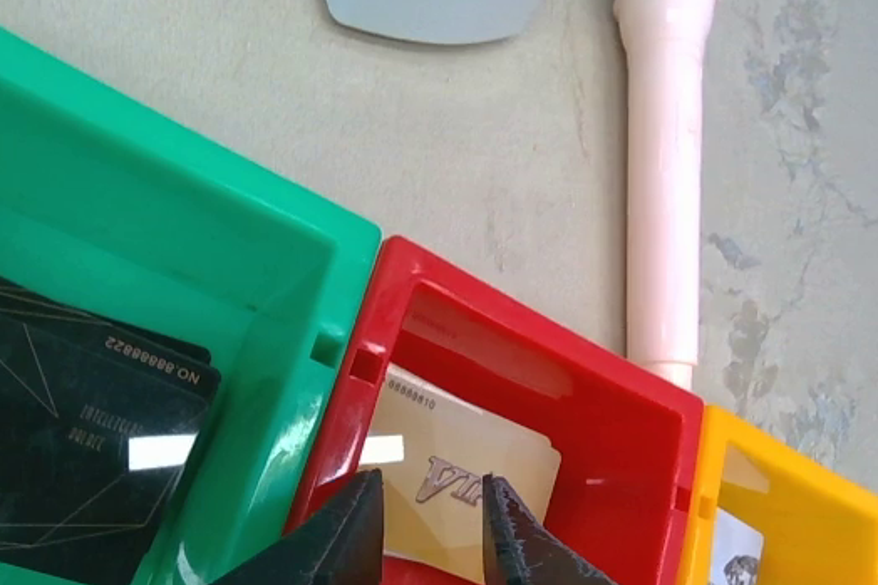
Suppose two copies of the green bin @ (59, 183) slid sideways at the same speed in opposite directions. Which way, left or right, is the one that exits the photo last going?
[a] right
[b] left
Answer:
a
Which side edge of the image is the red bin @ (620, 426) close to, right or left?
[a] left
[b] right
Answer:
b
